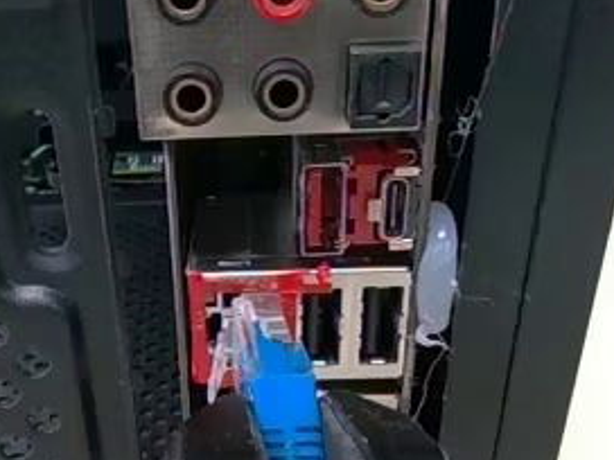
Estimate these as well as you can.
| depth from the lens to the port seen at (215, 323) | 129 mm. |
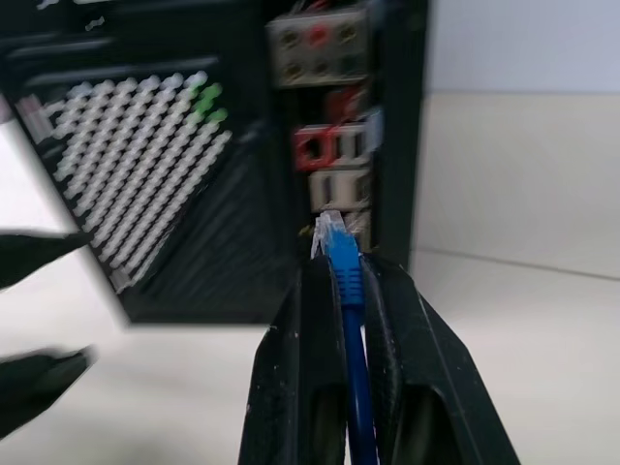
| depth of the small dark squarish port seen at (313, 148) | 177 mm. |
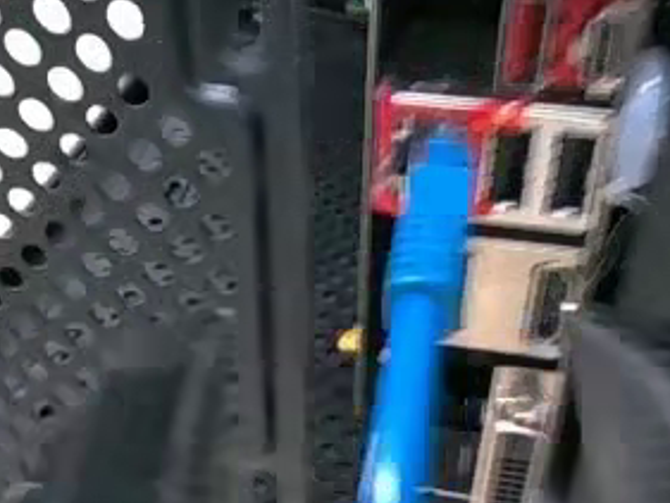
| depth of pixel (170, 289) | 155 mm. |
